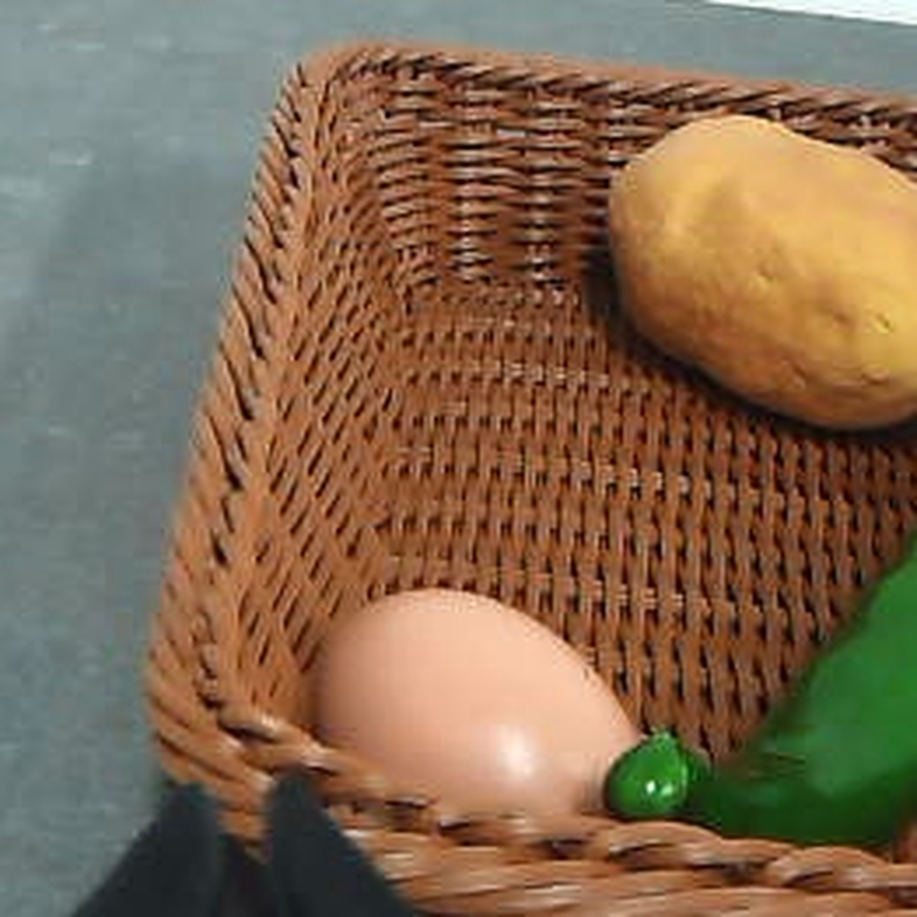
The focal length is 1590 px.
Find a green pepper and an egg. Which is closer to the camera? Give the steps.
Green pepper: at (908, 670), depth ≈ 26.9 cm
Egg: at (470, 698), depth ≈ 24.1 cm
Compare the depths: 24.1 < 26.9
Closer: egg
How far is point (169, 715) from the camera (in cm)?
21.2
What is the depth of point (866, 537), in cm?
34.9
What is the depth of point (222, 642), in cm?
21.9
